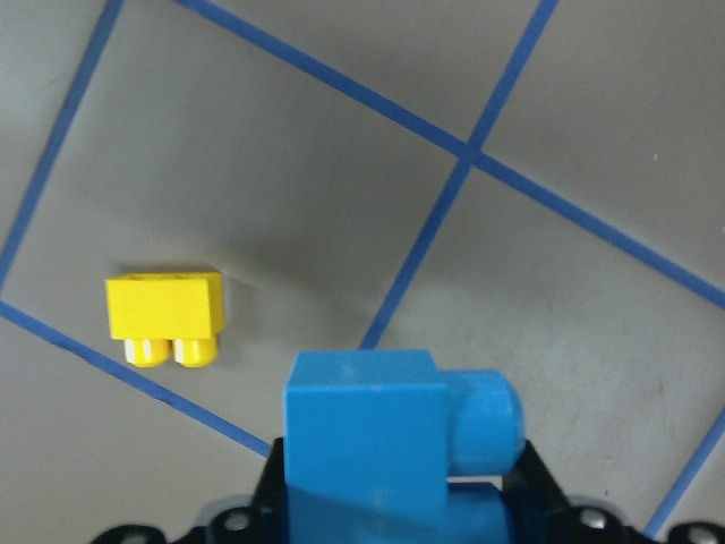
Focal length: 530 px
What's the depth to the point at (x=30, y=414) in centimetres? A rough figure will do.
36
Identify whichever of the point at (x=450, y=66) and the point at (x=385, y=468) lies farther from the camera.
point at (x=450, y=66)
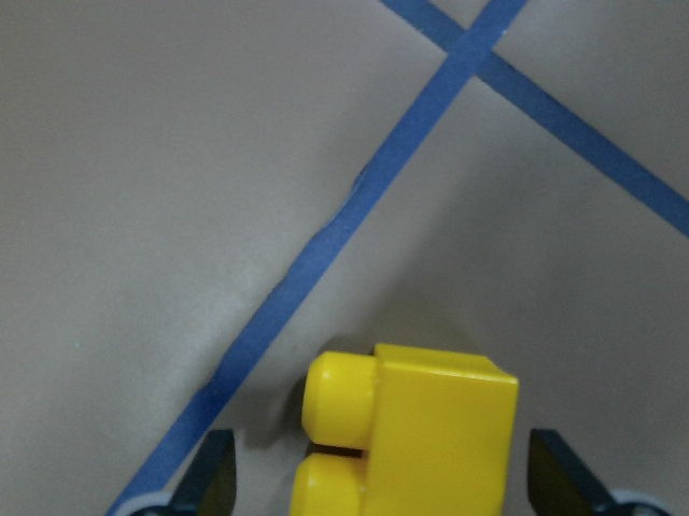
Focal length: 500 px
What's the depth to the point at (x=469, y=123) in centimetres? A rough figure will do.
17
